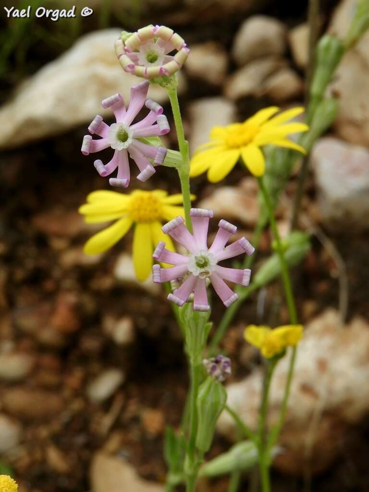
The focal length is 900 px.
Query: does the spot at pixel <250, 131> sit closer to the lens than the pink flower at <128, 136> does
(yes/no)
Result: no
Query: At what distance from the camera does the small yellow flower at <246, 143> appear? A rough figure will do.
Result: 193 millimeters
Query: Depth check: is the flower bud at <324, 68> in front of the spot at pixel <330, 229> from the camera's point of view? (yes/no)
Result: yes
